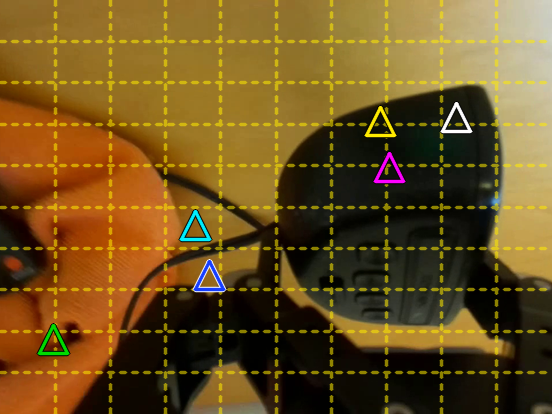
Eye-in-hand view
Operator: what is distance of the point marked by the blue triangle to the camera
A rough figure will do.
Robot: approx. 12 inches
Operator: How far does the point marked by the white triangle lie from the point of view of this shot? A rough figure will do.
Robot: approx. 4 inches
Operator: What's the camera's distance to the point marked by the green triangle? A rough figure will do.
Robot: approx. 9 inches
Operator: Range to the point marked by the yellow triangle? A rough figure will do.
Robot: approx. 5 inches
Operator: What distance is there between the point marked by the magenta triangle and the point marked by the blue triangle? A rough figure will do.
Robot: approx. 8 inches
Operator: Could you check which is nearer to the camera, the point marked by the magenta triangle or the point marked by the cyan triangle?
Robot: the point marked by the magenta triangle
